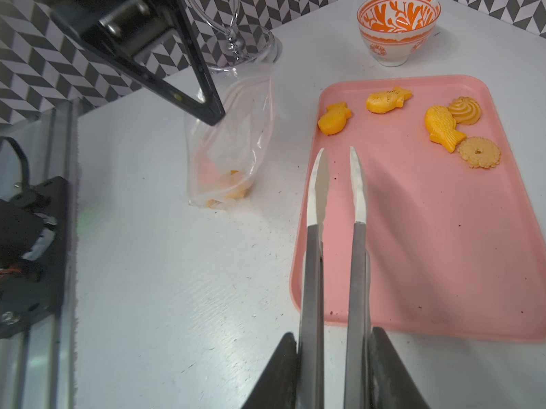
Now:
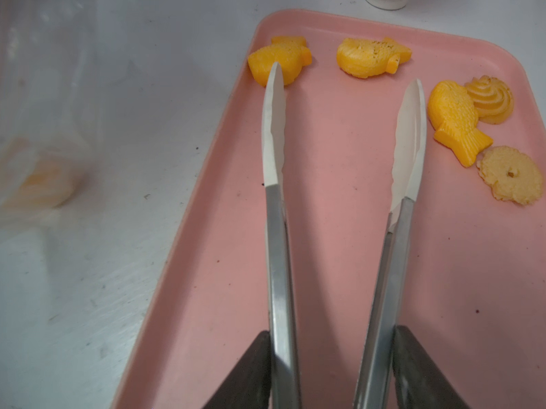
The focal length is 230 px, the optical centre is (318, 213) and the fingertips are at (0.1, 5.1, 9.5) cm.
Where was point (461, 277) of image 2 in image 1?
[450, 210]
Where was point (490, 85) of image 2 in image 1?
[463, 102]
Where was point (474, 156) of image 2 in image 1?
[454, 145]
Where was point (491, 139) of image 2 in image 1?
[464, 134]
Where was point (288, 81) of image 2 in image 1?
[339, 129]
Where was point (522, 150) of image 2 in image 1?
[487, 137]
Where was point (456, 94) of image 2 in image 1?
[439, 112]
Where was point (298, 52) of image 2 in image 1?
[343, 112]
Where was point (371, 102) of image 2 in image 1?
[389, 126]
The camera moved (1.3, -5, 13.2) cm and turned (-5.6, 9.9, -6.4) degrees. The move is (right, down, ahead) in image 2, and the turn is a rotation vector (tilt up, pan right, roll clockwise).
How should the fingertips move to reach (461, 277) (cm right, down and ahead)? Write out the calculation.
In image 1: (450, 210)
Lens distortion: small
Corrected for the turn = (450, 210) rotated by (5.6, -9.9, 6.4) degrees = (403, 200)
Shift in y = 200 - 277 = -77 px
Pixels from centre = 200 - 213 = -13 px
Depth = (focal length × move down - pixels from centre × move ahead) / shift = (230 × (-5) - (-13) × 13.2) / (-77) = (-1150 - (-171.6)) / (-77) = -978.4 / (-77) = 12.7 cm
Right of the camera ≈ 7.9 cm
Down from the camera ≈ 3.3 cm
Offset = (right, down, depth) - fingertips = (7.9, 3.3, 12.7) - (0.1, 5.1, 9.5) = (7.8, -1.8, 3.2) cm
Between the fingers? no
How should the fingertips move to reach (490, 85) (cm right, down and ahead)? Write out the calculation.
In image 1: (463, 102)
Lens distortion: small
Corrected for the turn = (463, 102) rotated by (5.6, -9.9, 6.4) degrees = (429, 99)
Shift in x = 429 - 490 = -61 px
Pixels from centre = 429 - 318 = 111 px
Depth = (focal length × move right - pixels from centre × move ahead) / shift = (230 × 1.3 - 111 × 13.2) / (-61) = (299 - 1465.2) / (-61) = -1166.2 / (-61) = 19.1 cm
Right of the camera ≈ 14.3 cm
Down from the camera ≈ -10.0 cm
Offset = (right, down, depth) - fingertips = (14.3, -10.0, 19.1) - (0.1, 5.1, 9.5) = (14.2, -15.1, 9.6) cm
Between the fingers? no
